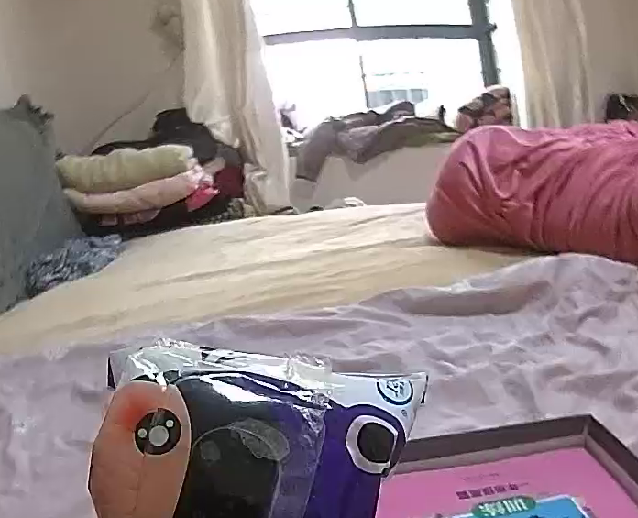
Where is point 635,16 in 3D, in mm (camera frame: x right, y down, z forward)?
(2025, -1649, 2973)

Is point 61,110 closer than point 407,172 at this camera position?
Yes

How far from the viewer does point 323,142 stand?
121.91 inches

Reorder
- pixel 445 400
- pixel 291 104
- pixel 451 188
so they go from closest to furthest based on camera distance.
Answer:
pixel 445 400, pixel 451 188, pixel 291 104

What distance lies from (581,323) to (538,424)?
310 millimetres

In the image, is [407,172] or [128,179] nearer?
[128,179]

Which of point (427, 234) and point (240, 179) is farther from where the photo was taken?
point (240, 179)

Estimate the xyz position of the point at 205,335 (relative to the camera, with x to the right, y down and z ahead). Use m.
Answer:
(-0.155, 0.103, 0.761)

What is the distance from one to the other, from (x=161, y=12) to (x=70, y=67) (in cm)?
57.5

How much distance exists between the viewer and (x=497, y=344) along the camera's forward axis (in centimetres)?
67.0

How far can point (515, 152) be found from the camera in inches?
46.98

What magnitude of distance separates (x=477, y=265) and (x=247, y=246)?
25.57 inches

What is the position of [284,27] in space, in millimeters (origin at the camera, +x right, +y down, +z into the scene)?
(-181, -1573, 3584)

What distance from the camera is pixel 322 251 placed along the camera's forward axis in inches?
52.25

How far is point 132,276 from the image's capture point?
1.328 metres

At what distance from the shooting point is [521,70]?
9.745 feet

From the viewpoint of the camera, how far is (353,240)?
1.436 metres

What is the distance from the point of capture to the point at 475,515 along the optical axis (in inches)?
14.45

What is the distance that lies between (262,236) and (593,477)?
4.246 ft

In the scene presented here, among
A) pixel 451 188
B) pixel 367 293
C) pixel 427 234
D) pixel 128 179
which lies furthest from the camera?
pixel 128 179

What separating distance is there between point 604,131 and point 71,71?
2.584m

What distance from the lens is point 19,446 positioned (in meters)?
0.538

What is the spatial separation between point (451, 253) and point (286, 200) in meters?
1.617
